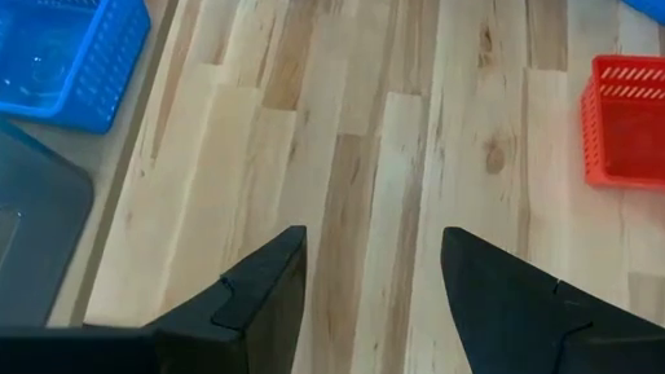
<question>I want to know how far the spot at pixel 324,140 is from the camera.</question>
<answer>Looks like 16.4 in.</answer>
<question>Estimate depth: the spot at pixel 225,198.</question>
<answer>16.2 in or so.</answer>
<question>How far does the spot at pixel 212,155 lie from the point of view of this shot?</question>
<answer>Maybe 16.7 in.</answer>
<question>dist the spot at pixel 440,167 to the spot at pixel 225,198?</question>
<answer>Close to 8.2 in.</answer>
